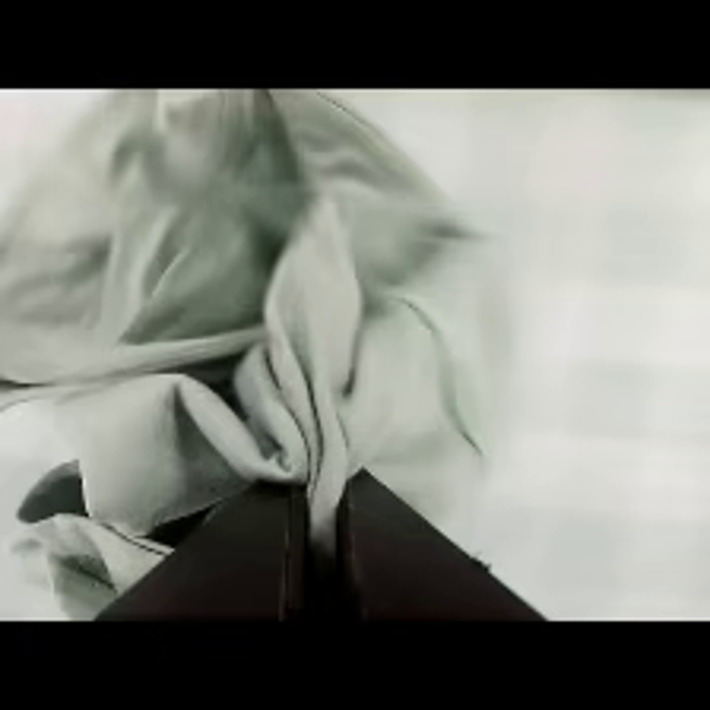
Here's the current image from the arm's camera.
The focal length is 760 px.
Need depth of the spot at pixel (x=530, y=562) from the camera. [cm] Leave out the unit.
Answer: 40.6
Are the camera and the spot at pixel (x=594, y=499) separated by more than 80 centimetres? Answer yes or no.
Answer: no
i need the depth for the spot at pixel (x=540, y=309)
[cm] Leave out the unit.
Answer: 40.7
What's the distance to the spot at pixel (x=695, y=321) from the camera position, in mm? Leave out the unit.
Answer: 400
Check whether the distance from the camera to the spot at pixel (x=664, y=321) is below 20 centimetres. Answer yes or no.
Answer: no
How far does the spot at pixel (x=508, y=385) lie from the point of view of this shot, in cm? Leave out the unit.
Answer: 40.6
